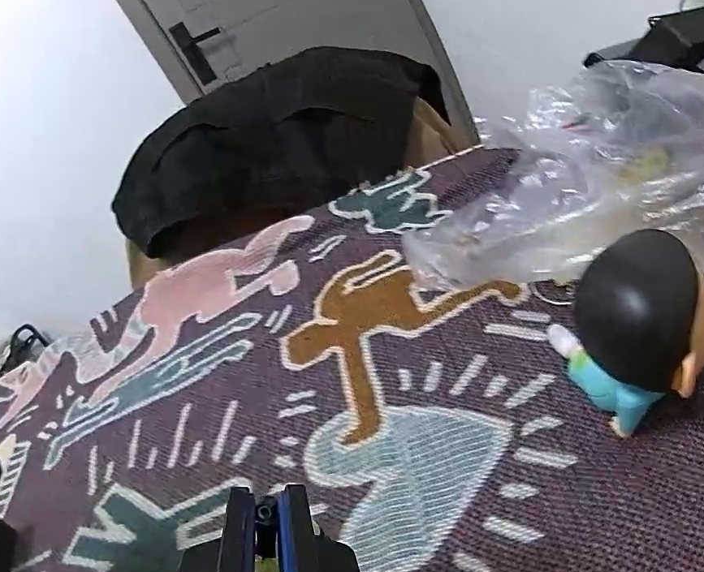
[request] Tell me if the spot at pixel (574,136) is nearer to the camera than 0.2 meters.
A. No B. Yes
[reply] A
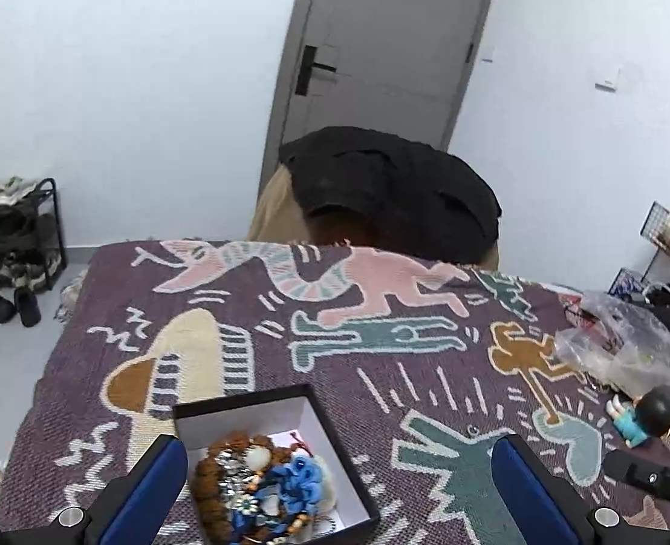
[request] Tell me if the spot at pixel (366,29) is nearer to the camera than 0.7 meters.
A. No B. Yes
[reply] A
